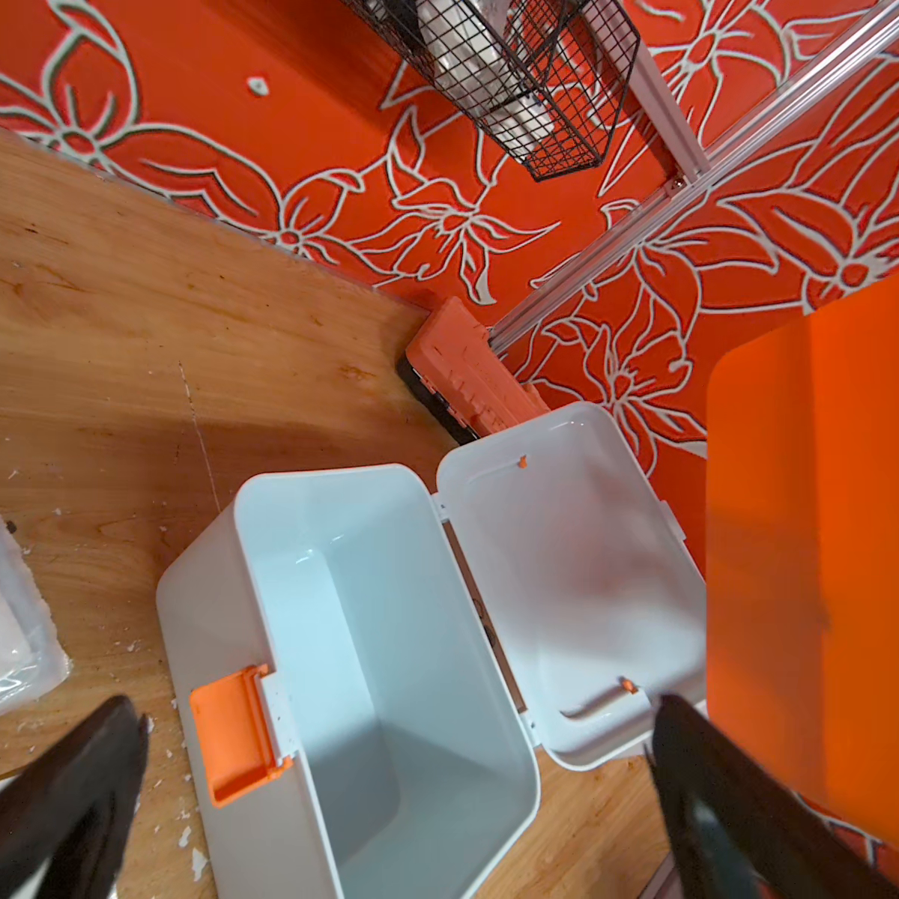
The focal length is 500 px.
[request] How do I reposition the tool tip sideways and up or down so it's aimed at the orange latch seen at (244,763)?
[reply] Left 0.068 m, down 0.133 m.
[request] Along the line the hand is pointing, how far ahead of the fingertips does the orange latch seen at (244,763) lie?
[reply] Approx. 0.075 m.
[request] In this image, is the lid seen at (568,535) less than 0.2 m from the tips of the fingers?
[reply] Nope.
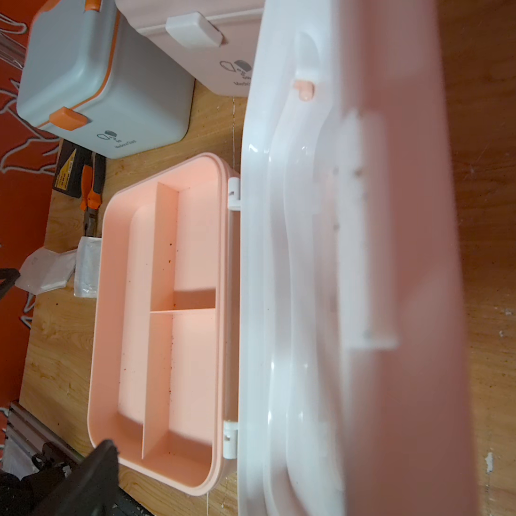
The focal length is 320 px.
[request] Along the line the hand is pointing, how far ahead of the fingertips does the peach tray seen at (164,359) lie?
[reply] Approx. 0.144 m.
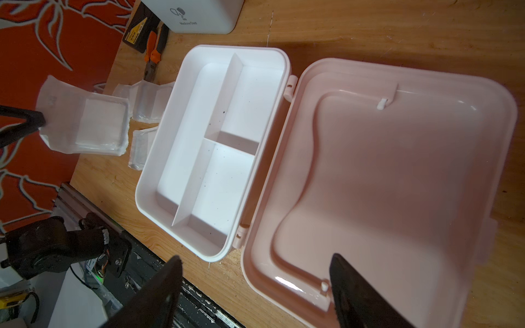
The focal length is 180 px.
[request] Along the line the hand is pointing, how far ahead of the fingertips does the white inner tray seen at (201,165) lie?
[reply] Approx. 0.139 m.
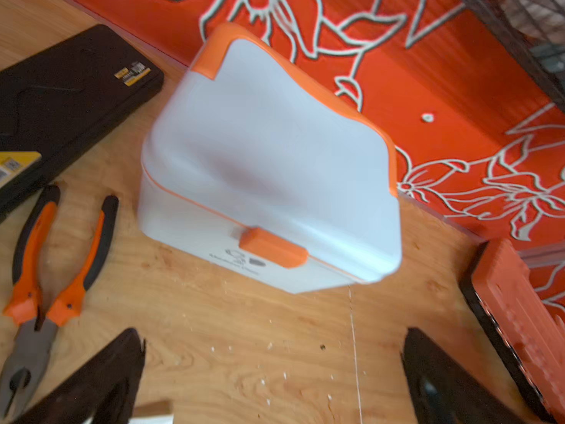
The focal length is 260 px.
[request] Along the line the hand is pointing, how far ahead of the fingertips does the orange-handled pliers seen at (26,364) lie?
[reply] Approx. 0.049 m.
